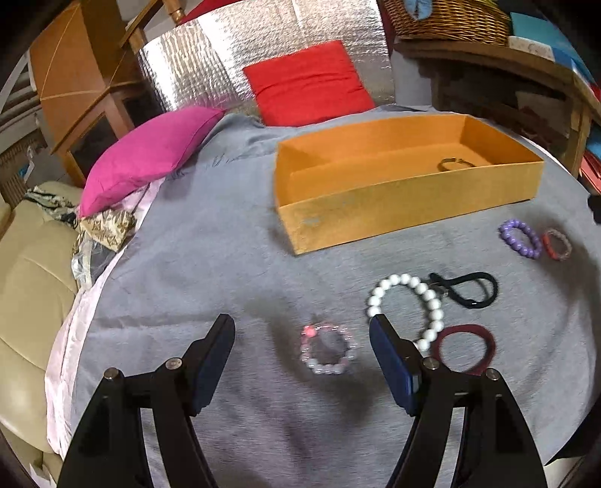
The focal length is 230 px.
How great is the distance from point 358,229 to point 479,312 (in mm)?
139

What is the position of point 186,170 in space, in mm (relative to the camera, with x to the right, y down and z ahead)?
(-275, -211, 480)

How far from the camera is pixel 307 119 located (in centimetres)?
65.2

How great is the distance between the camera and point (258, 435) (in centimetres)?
13.3

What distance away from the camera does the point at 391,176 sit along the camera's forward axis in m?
0.294

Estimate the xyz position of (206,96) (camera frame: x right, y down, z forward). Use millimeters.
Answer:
(-390, -667, 723)

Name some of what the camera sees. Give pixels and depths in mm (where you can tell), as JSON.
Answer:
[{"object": "woven wicker basket", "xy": [446, 18]}, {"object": "white bead bracelet", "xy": [409, 300]}, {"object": "orange box", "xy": [394, 210], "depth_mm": 206}, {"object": "quilted silver foil sheet", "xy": [225, 56]}]

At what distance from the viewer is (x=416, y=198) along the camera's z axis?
0.196 m

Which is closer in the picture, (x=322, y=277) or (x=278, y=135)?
(x=322, y=277)

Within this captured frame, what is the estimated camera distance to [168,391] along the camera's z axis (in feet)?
0.188

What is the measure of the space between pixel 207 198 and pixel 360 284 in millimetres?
340

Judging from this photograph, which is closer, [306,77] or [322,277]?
[322,277]

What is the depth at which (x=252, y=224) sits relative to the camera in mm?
308

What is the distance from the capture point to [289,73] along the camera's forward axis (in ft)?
2.108

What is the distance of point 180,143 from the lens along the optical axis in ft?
1.251

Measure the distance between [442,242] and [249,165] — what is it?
1.301 ft

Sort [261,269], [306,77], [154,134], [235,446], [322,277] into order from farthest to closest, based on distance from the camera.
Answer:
[306,77]
[154,134]
[261,269]
[322,277]
[235,446]

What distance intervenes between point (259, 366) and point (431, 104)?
128.5 centimetres
